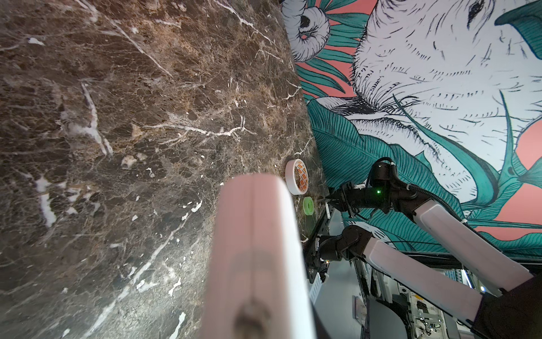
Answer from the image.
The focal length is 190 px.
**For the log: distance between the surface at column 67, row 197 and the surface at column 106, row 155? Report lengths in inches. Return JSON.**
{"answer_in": 1.9}

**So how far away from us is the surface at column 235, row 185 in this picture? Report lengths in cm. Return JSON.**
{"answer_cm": 6.9}

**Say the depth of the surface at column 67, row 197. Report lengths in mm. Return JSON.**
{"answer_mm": 173}

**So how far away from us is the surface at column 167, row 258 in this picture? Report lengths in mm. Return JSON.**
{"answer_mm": 233}

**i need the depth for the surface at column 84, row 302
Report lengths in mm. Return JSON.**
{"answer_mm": 171}

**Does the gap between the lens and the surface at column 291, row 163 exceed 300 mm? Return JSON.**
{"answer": true}

